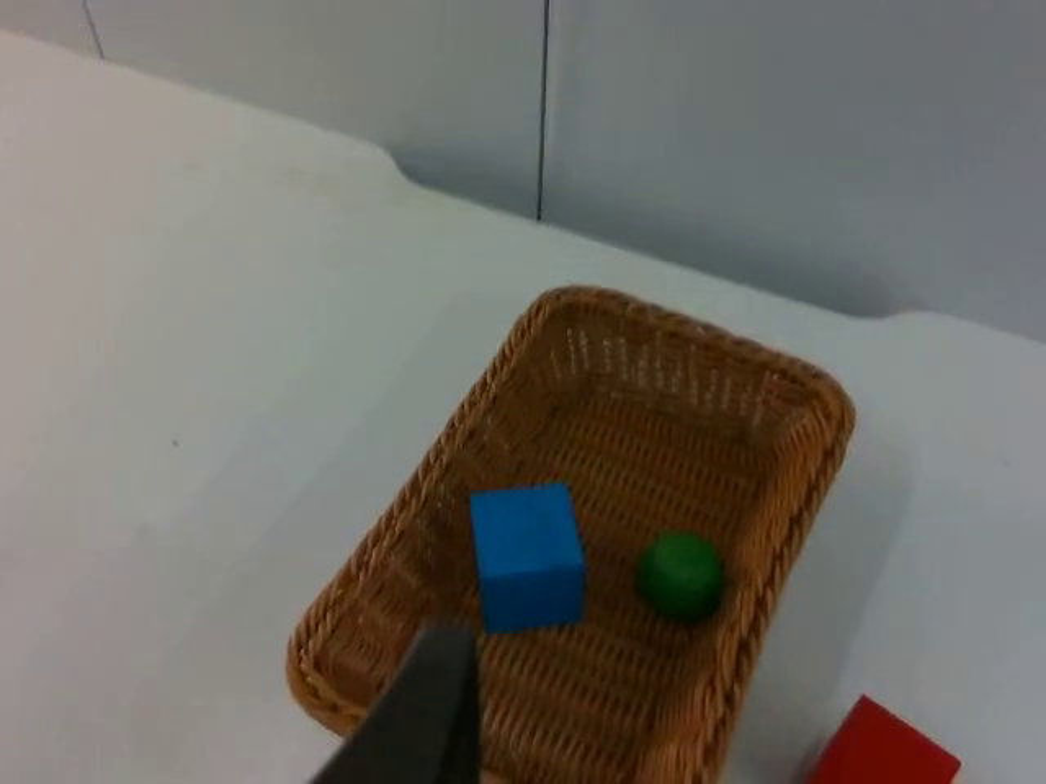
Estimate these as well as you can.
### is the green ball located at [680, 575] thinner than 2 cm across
nope

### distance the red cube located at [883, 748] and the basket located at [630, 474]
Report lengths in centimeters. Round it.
20 cm

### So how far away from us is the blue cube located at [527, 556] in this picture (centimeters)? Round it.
47 cm

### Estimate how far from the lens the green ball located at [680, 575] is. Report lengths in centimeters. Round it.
49 cm

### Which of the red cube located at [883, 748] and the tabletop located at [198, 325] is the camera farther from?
the tabletop

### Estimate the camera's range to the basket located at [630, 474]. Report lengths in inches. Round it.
22 in

